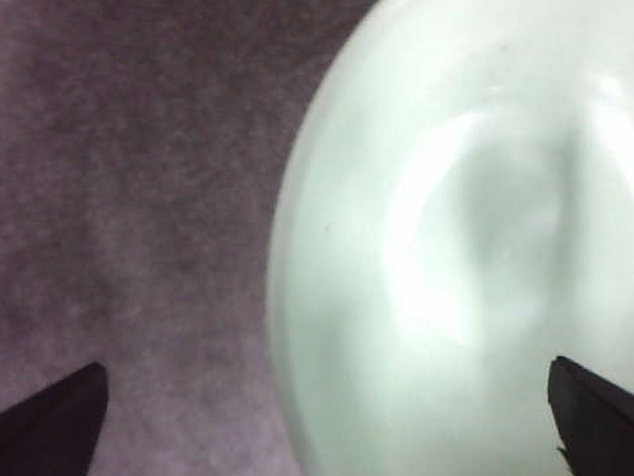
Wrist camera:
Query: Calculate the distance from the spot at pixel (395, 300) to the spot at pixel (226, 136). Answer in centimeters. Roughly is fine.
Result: Approximately 6 centimeters.
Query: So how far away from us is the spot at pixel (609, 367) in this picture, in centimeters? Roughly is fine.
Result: 16 centimeters or so.
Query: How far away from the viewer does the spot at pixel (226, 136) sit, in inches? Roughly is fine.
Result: Approximately 6 inches.
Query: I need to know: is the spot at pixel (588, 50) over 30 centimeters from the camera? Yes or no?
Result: No
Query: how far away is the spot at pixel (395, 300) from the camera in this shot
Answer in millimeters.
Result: Depth: 146 millimeters.
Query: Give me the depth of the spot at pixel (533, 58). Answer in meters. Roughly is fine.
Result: Around 0.13 meters.
